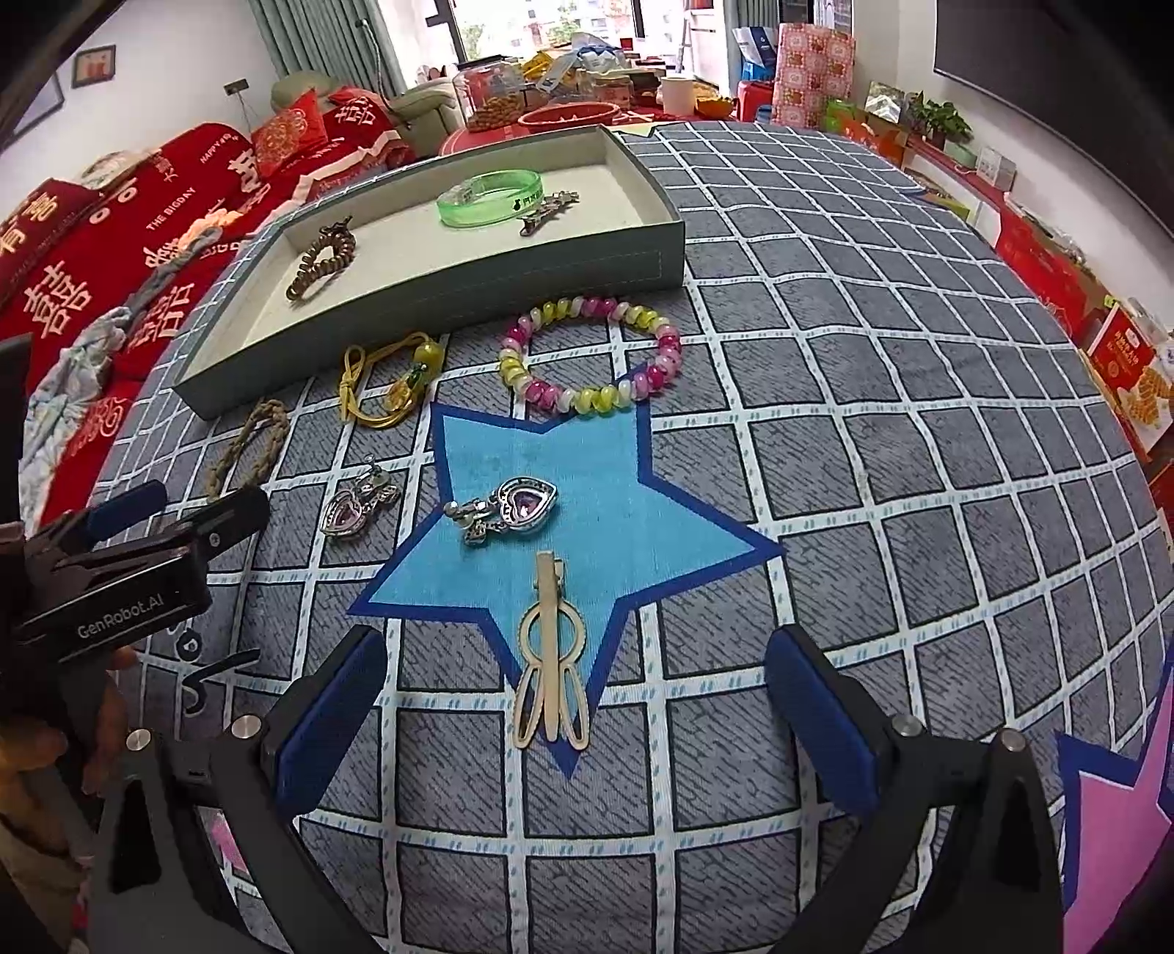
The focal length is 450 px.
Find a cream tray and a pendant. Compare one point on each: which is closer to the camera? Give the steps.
Cream tray: pixel (430, 276), depth ≈ 16.7 cm
Pendant: pixel (519, 505), depth ≈ 14.0 cm
Depths: 14.0 < 16.7
Answer: pendant
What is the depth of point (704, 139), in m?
0.313
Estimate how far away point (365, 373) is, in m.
0.194
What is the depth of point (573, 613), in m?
0.125
